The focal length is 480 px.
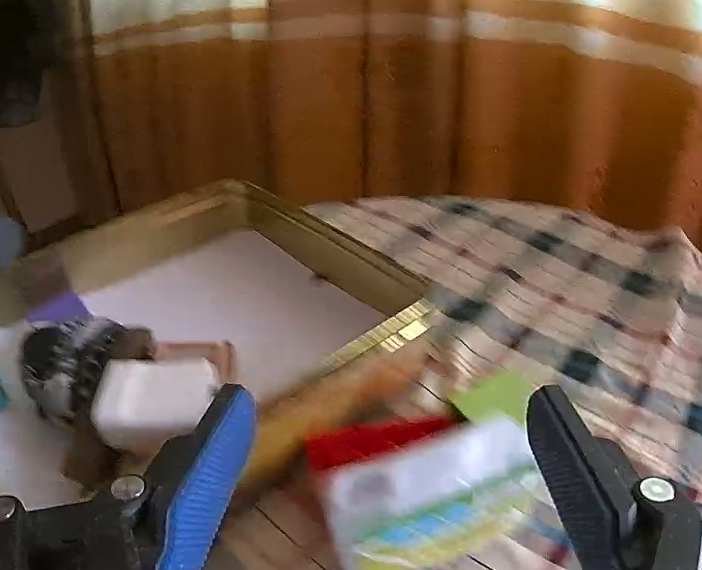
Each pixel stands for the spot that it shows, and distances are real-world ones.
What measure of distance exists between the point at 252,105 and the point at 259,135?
61mm

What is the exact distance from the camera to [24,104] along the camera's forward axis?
1.012 metres

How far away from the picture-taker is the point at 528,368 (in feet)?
0.832

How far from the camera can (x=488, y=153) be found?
25.75 inches

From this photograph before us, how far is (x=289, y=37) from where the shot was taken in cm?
65.3

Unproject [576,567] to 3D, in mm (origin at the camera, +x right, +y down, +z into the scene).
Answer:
(89, 117, 154)

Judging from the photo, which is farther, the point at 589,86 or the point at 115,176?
the point at 115,176

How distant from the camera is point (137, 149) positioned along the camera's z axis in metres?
1.252

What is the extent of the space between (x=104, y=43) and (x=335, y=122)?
89.0 centimetres

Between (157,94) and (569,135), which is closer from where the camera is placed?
(569,135)

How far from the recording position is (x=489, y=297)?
308 mm

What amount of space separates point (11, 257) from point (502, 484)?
0.194 m

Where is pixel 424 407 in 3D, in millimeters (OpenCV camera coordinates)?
(37, 63, 236)

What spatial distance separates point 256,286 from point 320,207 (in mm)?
136

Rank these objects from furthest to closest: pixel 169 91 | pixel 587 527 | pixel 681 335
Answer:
pixel 169 91
pixel 681 335
pixel 587 527

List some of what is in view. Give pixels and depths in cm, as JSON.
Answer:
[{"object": "red brick", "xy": [375, 438], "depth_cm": 19.5}, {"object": "green block", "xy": [496, 392], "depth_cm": 20.2}, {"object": "checked counter", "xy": [655, 307], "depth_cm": 28.1}, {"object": "blurred packet", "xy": [430, 497], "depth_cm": 14.0}]

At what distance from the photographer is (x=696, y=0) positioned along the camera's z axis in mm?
369

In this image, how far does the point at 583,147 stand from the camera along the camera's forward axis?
557 mm
